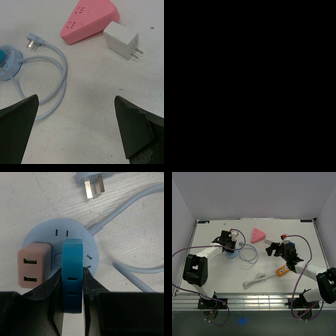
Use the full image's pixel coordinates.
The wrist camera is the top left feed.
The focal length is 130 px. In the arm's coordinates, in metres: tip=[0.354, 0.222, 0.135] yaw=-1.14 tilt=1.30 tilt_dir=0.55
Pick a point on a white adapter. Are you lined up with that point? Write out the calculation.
White adapter: pixel (121, 38)
Going straight down, the gripper lands at: (101, 115)
Offset right in the picture ≈ 0.055 m
Offset up in the picture ≈ 0.115 m
Picture right, in the arm's axes = (cos(yaw), sin(yaw)) = (cos(-1.14), sin(-1.14)) = (0.418, -0.909)
Picture up, in the arm's axes = (-sin(yaw), cos(yaw)) = (0.909, 0.418)
Move = offset right × picture right + offset up × picture up = 0.055 × (0.418, -0.909) + 0.115 × (0.909, 0.418) = (0.128, -0.002) m
New position = tip + move = (0.354, 0.222) + (0.128, -0.002) = (0.482, 0.220) m
Distance to move = √(0.128² + (-0.002)²) = 0.128 m
Lined up (within 0.02 m)? 0.128 ≥ 0.02, so no
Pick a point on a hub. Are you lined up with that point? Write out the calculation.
Hub: pixel (8, 66)
Going straight down, the gripper lands at: (101, 115)
Offset right in the picture ≈ -0.232 m
Offset up in the picture ≈ 0.130 m
Picture right, in the arm's axes = (cos(yaw), sin(yaw)) = (cos(-1.14), sin(-1.14)) = (0.418, -0.909)
Picture up, in the arm's axes = (-sin(yaw), cos(yaw)) = (0.909, 0.418)
Move = offset right × picture right + offset up × picture up = -0.232 × (0.418, -0.909) + 0.130 × (0.909, 0.418) = (0.021, 0.265) m
New position = tip + move = (0.354, 0.222) + (0.021, 0.265) = (0.375, 0.487) m
Distance to move = √(0.021² + 0.265²) = 0.266 m
Lined up (within 0.02 m)? 0.266 ≥ 0.02, so no
